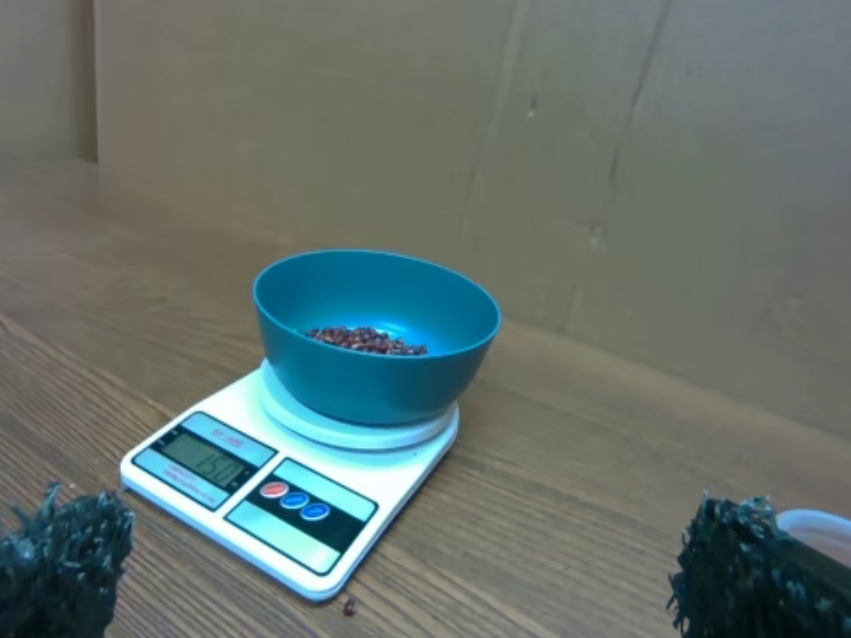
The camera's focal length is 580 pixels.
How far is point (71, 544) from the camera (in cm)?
7.9
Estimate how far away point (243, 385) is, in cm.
40.8
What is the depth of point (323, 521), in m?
0.312
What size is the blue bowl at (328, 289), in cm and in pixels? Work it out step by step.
Physical size ~ 13.5 cm
Edges: (261, 326), (486, 349)
Apparent size = sqrt((486 - 261)**2 + (349 - 326)**2) = 226 px
